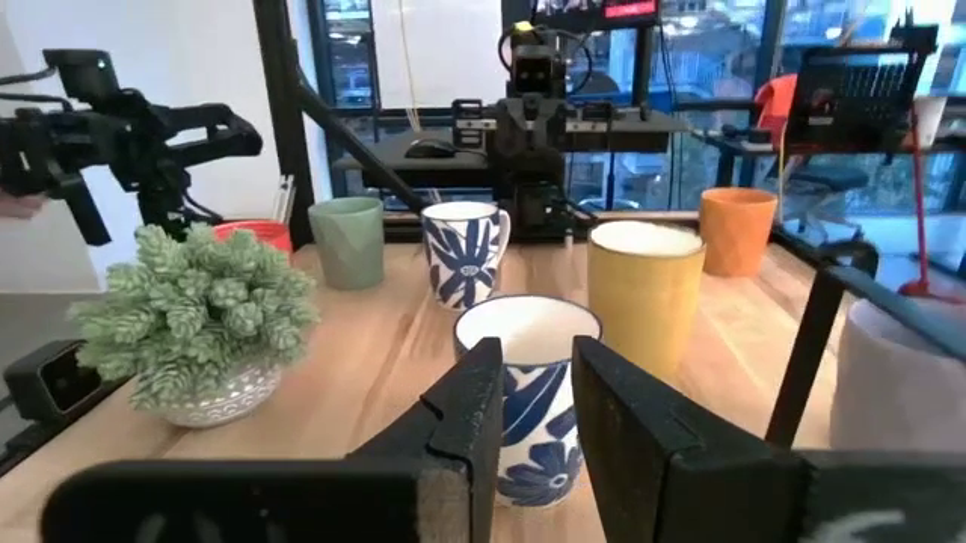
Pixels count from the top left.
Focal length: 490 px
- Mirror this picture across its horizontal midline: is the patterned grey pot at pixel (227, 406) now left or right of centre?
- Left
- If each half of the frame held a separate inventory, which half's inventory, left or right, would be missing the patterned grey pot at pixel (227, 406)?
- Right
